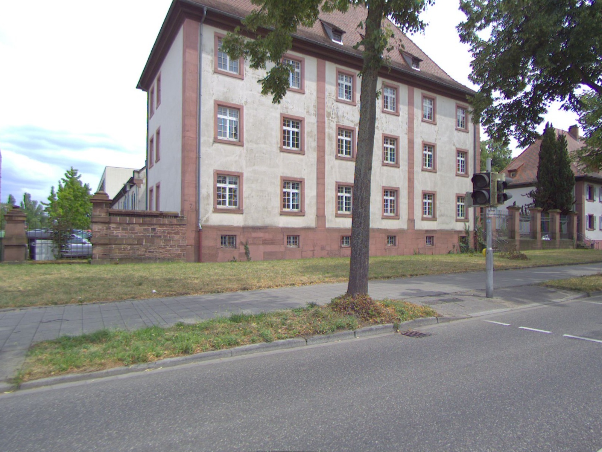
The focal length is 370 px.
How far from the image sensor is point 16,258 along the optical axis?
1364 centimetres

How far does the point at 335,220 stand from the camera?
2212 cm

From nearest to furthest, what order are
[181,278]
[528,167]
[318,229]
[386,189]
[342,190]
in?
[181,278], [318,229], [342,190], [386,189], [528,167]

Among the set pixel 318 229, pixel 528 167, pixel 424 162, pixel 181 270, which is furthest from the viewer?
pixel 528 167

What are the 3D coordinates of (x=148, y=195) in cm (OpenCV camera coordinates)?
(-1052, -202, 2525)

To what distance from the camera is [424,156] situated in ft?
87.7

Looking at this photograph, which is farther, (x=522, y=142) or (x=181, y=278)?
(x=522, y=142)

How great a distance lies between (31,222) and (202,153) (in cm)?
756

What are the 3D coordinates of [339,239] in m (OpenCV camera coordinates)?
(2.27, 0.77, 22.27)

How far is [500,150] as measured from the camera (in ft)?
201

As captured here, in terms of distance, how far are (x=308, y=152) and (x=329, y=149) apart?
1603 mm

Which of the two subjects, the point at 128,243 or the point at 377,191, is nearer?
the point at 128,243

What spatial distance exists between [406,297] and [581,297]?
4950 millimetres

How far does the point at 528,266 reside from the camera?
15880 mm

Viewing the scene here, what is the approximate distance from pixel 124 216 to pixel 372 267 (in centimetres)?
1054

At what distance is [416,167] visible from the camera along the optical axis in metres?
25.9

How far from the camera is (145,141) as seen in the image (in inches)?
1017

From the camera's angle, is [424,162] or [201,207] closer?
[201,207]

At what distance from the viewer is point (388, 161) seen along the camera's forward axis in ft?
80.3

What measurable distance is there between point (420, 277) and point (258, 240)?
977 cm

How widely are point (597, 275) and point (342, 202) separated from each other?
12.8m

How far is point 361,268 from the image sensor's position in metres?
6.87

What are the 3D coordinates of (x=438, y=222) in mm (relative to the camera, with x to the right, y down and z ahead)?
(9915, -239, 27186)
